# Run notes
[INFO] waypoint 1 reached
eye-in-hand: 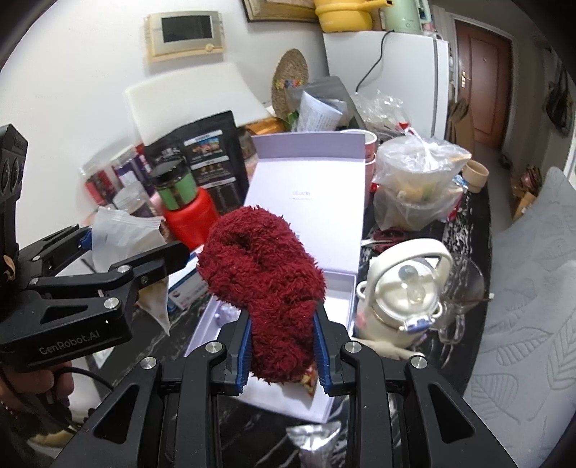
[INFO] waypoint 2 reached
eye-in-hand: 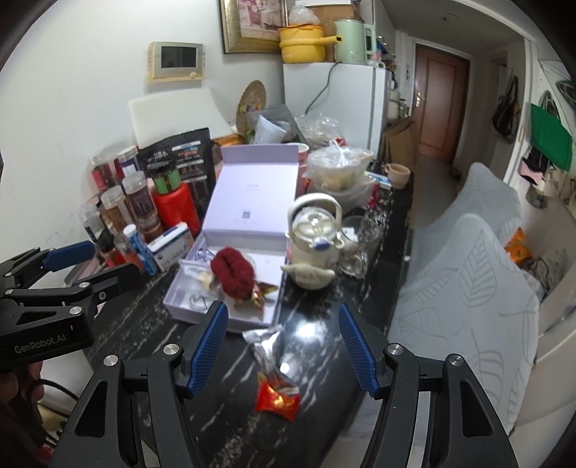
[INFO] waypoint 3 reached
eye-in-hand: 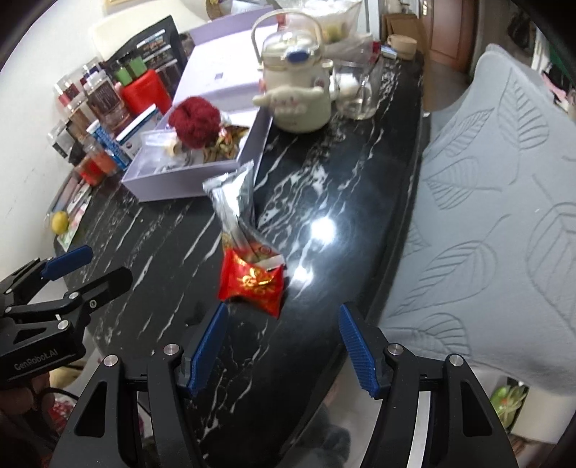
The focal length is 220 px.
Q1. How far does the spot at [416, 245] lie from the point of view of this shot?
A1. Its depth is about 28.6 cm.

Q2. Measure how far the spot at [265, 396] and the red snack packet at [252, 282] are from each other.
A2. They're about 11.6 cm apart.

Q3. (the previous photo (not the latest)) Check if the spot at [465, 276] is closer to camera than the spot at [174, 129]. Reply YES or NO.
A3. YES

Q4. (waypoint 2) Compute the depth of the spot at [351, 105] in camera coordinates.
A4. Estimated at 85.2 cm.

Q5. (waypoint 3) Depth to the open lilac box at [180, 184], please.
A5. The open lilac box at [180, 184] sits about 27.9 cm away.

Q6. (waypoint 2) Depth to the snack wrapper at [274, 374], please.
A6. Depth: 30.0 cm.

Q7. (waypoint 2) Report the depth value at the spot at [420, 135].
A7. It's 286.8 cm away.

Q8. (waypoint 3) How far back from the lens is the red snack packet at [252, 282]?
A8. The camera is 20.2 cm from the red snack packet at [252, 282].

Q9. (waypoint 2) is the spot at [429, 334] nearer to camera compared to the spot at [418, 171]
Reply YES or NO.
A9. YES

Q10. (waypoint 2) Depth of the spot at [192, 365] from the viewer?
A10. 7.1 cm, roughly.

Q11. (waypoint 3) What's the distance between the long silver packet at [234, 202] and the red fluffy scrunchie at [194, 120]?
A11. Looks like 13.6 cm.

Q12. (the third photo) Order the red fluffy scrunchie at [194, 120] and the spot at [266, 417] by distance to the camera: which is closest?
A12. the spot at [266, 417]

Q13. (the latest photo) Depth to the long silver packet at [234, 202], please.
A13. Around 21.4 cm.

